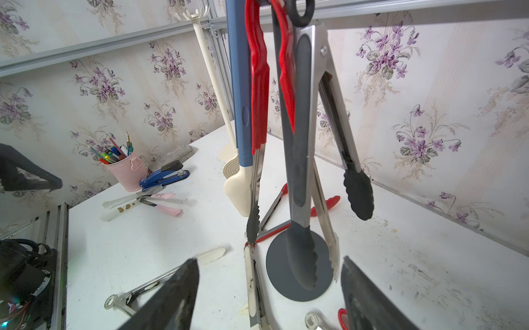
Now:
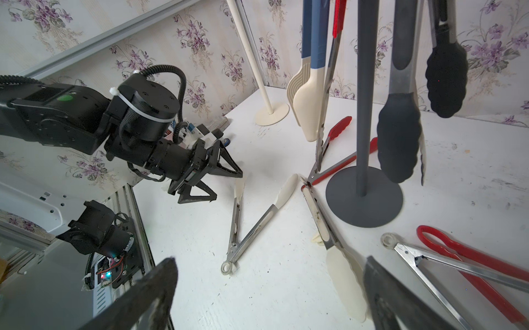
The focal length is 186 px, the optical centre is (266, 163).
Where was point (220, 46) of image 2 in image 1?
[196, 76]
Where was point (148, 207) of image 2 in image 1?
[80, 238]
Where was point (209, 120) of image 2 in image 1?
[174, 145]
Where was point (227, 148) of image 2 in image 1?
[184, 181]
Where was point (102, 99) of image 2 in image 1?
moved
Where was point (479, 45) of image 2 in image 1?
[410, 138]
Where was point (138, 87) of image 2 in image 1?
moved
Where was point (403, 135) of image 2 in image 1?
[302, 258]
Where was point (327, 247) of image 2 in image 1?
[251, 325]
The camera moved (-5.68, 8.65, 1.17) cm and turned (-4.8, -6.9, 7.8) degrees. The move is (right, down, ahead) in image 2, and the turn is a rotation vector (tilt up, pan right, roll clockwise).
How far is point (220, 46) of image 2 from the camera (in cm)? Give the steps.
Match in image 1: (196, 76)
Lens distortion: small, but non-square pixels can throw off triangulation
Depth ≈ 78.4 cm
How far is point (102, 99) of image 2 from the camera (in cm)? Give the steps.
Match in image 1: it moved, so can't triangulate
Depth ≈ 26.3 cm
